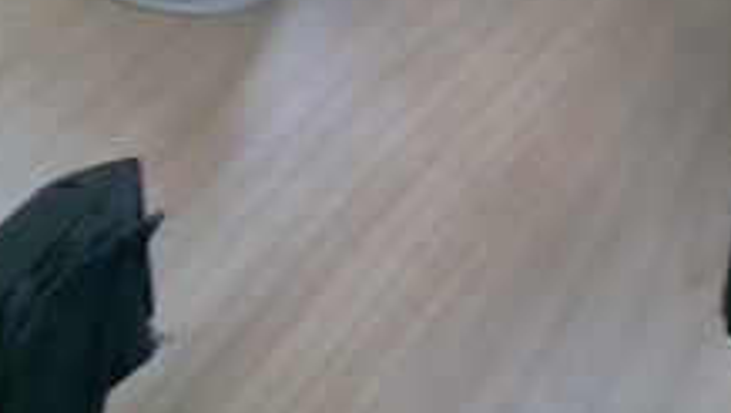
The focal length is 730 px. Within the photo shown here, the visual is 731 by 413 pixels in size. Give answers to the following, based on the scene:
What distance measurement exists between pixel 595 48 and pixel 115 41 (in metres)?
0.134

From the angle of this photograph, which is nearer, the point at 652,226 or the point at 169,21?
the point at 169,21

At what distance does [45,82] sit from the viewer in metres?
0.155

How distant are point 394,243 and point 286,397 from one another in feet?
0.140

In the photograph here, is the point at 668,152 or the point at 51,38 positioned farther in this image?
the point at 668,152

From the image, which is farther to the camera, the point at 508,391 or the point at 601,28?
the point at 601,28

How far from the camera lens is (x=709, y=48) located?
0.230 metres

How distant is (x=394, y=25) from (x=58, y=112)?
0.087 meters

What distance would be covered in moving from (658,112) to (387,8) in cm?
8.6

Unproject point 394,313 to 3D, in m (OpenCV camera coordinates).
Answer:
(0.006, 0.024, 0.163)

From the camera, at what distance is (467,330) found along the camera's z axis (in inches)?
6.58

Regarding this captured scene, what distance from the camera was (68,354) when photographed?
0.247 ft

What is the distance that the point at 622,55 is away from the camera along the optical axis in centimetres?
21.6

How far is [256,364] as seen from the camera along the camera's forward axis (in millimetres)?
149

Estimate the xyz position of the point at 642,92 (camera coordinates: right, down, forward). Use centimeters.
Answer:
(8.1, -3.4, 21.3)

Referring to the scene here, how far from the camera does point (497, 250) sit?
0.177 metres

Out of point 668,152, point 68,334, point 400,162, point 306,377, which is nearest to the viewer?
point 68,334

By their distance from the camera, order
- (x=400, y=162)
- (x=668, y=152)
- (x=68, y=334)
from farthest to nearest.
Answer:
(x=668, y=152) > (x=400, y=162) > (x=68, y=334)

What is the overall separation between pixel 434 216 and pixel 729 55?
4.97 inches

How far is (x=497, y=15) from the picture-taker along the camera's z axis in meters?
0.205

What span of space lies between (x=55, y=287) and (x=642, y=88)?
18.6 centimetres

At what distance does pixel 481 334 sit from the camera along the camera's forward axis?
168 millimetres

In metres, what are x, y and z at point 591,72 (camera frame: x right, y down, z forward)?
(0.065, -0.039, 0.209)
